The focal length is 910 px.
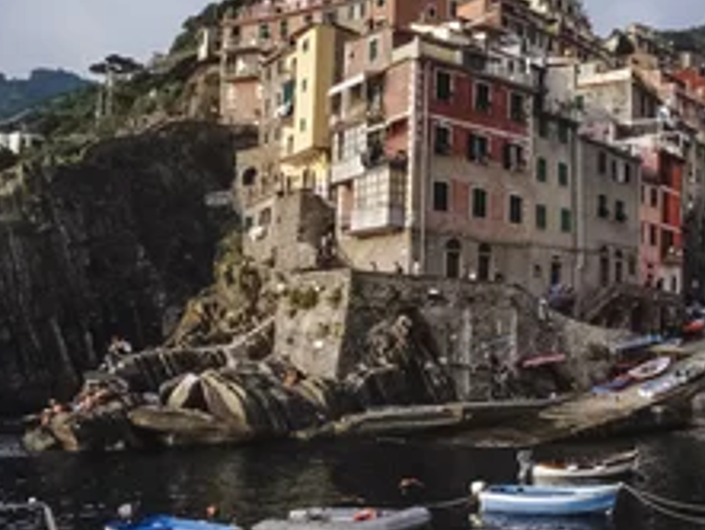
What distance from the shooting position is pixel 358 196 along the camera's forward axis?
56234 mm

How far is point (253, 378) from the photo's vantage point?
48618mm

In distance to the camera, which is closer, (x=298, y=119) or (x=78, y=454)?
(x=78, y=454)

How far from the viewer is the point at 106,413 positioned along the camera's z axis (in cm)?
4789

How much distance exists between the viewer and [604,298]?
5974cm

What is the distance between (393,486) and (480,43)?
114 ft

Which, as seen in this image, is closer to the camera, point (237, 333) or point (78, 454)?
point (78, 454)

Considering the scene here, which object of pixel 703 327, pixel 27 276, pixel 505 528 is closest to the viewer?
pixel 505 528

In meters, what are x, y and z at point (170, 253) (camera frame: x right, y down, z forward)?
(-13.82, -0.77, 79.55)

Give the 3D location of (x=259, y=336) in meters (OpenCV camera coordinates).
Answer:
(-4.94, 4.28, 56.04)

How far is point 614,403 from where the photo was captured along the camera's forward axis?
4421cm

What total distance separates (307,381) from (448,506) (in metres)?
20.9

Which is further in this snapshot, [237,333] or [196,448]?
[237,333]

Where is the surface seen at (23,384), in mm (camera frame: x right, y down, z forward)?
(-23003, 8961, 74206)

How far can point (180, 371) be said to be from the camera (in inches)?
2214

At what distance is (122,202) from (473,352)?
38.2 meters

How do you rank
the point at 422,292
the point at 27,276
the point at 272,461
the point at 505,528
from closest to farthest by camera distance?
the point at 505,528
the point at 272,461
the point at 422,292
the point at 27,276

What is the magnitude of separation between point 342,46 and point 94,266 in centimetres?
2622

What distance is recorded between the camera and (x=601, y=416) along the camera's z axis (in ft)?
140

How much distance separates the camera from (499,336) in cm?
5161

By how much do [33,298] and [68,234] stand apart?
5477mm

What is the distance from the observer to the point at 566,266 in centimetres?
5911

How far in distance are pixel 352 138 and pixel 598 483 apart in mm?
34893
